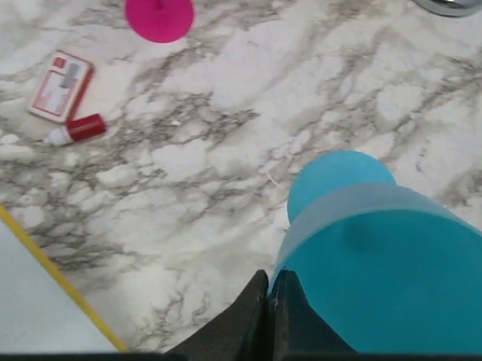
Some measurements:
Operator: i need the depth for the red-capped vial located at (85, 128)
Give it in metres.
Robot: 0.419 metres
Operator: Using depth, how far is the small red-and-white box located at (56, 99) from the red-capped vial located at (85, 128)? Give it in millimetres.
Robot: 41 millimetres
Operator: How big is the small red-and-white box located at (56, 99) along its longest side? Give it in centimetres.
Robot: 6.9 centimetres
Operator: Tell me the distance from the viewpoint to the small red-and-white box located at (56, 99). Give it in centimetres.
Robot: 41.7 centimetres
